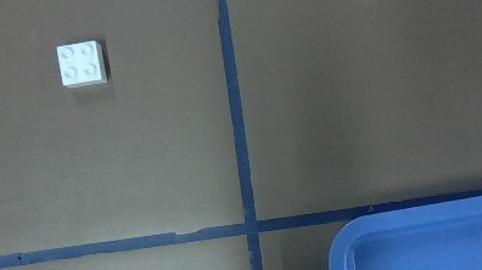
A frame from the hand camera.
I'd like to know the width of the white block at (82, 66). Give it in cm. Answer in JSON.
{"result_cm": 3.4}

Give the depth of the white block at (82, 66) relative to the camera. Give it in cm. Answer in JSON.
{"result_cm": 45.2}

